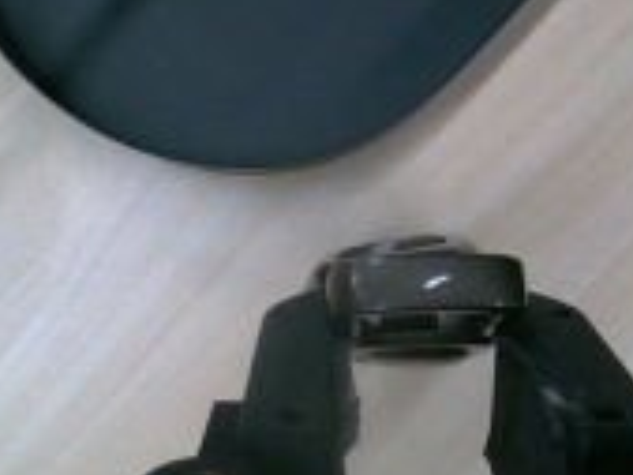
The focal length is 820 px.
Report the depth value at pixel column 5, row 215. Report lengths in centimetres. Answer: I'd estimate 23.2 centimetres.
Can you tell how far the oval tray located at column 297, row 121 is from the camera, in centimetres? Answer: Looks like 23.6 centimetres.
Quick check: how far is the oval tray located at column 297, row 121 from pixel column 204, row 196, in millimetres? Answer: I get 34 millimetres.
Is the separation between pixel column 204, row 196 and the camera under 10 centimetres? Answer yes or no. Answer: no
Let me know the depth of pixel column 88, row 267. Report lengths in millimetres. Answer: It's roughly 234 millimetres from the lens.
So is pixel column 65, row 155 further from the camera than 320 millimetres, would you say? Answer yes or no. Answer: no
